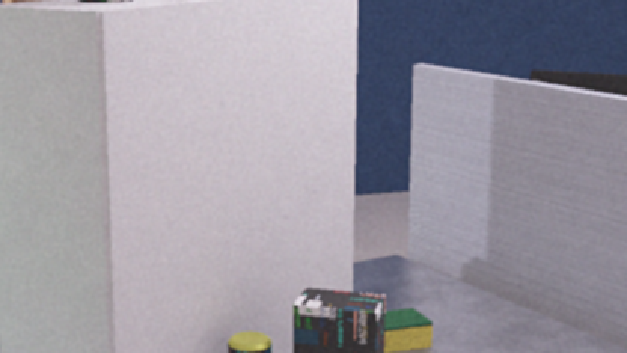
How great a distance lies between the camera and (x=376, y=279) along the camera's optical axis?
1.862 m

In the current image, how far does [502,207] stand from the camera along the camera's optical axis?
1811 mm

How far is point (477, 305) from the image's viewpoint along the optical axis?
1.747 meters

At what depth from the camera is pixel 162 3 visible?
111.7 cm

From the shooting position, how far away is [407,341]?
1550mm

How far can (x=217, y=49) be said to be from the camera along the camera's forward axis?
1.193 meters

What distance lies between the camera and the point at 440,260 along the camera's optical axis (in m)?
1.963

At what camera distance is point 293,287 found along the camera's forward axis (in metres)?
1.408

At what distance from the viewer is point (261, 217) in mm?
1319

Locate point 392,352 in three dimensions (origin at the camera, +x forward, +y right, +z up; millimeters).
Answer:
(1544, 115, -257)
